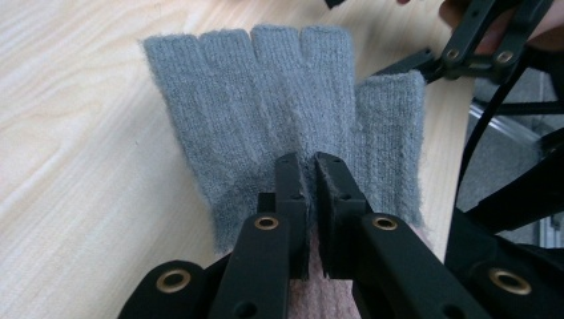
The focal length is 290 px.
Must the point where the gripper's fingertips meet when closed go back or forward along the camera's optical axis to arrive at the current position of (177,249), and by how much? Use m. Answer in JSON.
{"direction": "forward", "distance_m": 0.034}

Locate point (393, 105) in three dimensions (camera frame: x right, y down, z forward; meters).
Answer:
(0.048, -0.023, 0.125)

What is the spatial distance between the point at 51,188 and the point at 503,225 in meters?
0.51

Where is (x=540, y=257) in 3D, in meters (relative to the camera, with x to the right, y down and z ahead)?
(0.278, 0.105, 0.309)

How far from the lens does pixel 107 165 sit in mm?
156

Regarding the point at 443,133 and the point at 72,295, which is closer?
the point at 72,295

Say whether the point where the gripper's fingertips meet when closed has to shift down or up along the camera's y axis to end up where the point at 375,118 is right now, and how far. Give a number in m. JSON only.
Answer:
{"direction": "up", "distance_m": 0.025}

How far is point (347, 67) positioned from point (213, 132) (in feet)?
0.21

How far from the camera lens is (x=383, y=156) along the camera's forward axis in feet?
0.42

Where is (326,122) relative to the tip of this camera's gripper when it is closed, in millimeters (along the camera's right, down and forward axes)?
(9, -23, 9)

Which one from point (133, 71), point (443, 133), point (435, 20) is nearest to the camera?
point (133, 71)

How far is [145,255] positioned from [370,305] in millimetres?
118

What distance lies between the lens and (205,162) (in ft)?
0.41

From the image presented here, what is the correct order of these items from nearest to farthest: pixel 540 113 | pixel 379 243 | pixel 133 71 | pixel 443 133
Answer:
pixel 379 243, pixel 133 71, pixel 443 133, pixel 540 113

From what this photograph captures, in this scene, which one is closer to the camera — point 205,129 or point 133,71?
point 205,129

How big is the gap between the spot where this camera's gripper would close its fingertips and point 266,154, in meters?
0.02

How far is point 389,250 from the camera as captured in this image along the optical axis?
61mm

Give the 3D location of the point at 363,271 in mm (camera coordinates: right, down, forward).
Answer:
(20, 27, 70)

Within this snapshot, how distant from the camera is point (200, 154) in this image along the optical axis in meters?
0.12

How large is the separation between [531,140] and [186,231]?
1.53 meters

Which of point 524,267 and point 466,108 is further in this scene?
point 524,267

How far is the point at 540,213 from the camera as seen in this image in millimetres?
366

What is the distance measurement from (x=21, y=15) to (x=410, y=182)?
246mm

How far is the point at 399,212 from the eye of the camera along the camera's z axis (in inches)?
5.16

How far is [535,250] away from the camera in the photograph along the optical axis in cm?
32.7

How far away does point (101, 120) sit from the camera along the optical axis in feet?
0.54

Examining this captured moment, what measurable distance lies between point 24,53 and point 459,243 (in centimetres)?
38.3
